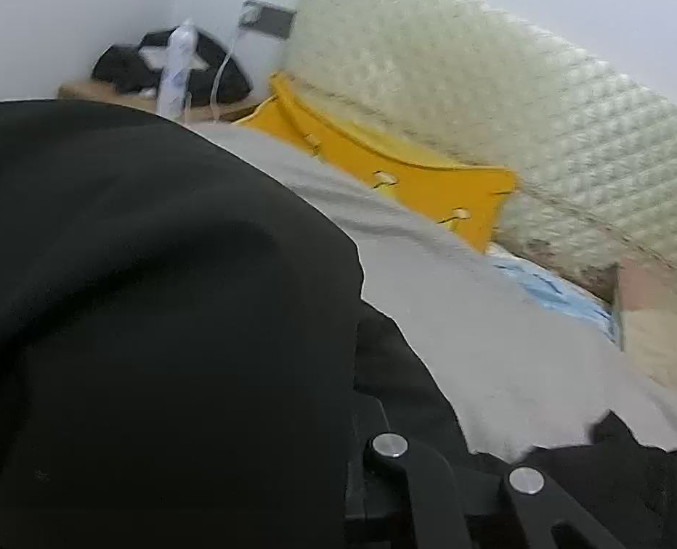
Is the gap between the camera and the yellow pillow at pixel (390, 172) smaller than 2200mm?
yes
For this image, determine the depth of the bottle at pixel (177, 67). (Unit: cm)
82.7
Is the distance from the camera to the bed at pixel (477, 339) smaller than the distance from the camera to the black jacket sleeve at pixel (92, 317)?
no
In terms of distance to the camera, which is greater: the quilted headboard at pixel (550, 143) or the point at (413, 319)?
quilted headboard at pixel (550, 143)
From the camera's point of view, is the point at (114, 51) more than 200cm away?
no
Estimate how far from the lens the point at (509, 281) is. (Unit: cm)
75.1
